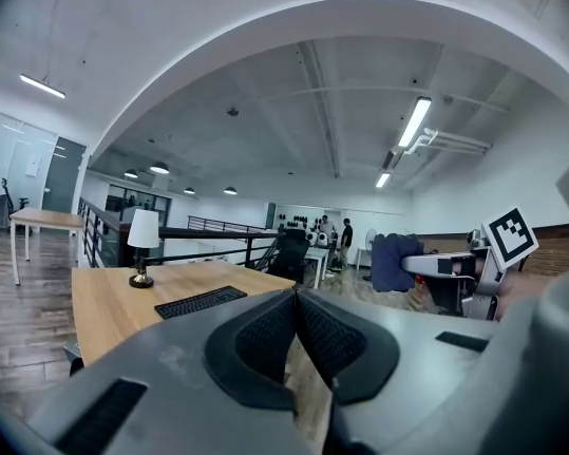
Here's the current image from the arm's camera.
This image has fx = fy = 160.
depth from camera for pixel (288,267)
2.59 metres from the camera.
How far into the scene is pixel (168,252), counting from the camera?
Approximately 6.92 metres.
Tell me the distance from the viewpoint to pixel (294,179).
Maybe 5.84 metres.
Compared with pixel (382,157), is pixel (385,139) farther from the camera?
no
